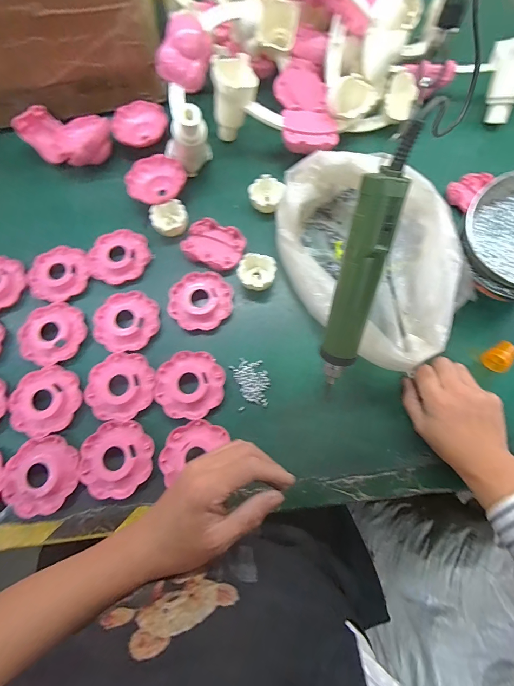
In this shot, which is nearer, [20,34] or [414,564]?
[20,34]

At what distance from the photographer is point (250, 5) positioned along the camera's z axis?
45.0 cm

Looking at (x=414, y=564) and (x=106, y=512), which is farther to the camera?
(x=414, y=564)

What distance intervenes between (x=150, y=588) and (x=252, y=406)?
0.20 metres

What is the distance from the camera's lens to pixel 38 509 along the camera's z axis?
1.168ft

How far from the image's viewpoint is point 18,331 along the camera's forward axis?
43.8cm

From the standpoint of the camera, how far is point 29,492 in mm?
359

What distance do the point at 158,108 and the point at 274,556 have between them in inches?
25.44

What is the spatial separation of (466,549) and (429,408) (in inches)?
17.84

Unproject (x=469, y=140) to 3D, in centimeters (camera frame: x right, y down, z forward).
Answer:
(35.6, -33.9, 52.4)

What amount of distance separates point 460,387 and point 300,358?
182 millimetres

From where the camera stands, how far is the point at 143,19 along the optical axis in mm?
443

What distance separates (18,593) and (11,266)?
0.41m

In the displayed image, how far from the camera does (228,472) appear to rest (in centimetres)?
25.4

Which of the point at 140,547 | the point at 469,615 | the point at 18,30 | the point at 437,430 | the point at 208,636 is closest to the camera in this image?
the point at 208,636

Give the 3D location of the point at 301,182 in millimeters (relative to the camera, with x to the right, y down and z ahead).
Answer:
(59, -214, 419)

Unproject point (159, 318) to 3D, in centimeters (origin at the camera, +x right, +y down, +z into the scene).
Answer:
(-13.5, -3.4, 43.1)

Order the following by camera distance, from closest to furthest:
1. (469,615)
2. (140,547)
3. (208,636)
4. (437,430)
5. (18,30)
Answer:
(208,636) < (140,547) < (437,430) < (18,30) < (469,615)

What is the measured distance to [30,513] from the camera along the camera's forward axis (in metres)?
0.35

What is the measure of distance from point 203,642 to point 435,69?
714 mm

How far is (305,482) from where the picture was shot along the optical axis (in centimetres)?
37.0

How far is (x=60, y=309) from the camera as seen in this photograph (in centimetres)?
43.3

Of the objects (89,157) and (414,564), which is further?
(414,564)
